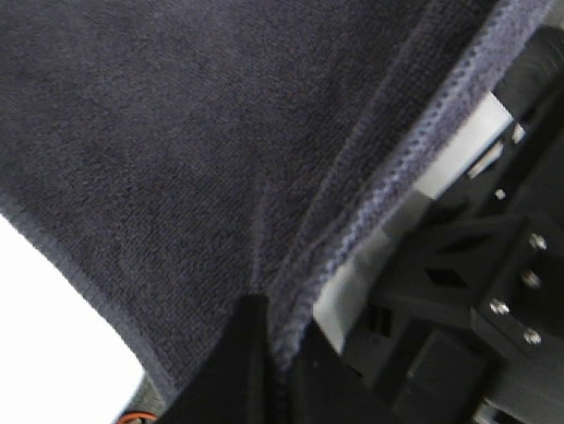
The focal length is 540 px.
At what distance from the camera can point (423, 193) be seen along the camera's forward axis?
59.3 cm

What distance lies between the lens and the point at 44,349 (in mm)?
268

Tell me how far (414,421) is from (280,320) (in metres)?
0.36

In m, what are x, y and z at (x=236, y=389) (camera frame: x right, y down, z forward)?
(-0.007, 0.026, 0.081)

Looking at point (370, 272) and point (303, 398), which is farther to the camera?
point (370, 272)

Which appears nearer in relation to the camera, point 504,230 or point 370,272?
point 504,230

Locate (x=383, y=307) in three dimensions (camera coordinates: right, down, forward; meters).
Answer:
(0.098, 0.092, 0.530)

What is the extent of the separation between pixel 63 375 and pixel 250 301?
200 mm

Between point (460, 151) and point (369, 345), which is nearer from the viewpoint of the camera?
point (369, 345)

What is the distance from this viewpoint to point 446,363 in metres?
0.43

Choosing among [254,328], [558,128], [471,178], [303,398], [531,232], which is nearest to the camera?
[303,398]

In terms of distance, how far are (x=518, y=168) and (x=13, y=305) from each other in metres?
0.39

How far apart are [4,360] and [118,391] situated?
0.190 ft

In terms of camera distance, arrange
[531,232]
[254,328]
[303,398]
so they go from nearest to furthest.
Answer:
[303,398], [254,328], [531,232]

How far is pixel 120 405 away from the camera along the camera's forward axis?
0.933ft

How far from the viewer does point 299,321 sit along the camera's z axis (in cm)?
10.0

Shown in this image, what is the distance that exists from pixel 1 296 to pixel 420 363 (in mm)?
303

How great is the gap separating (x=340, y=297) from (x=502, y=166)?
204 mm

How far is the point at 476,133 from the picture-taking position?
24.30 inches

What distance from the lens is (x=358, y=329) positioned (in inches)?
21.78

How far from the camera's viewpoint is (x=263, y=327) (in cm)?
10.2

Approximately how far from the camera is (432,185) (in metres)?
0.60

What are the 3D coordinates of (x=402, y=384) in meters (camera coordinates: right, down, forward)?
(0.091, 0.131, 0.419)
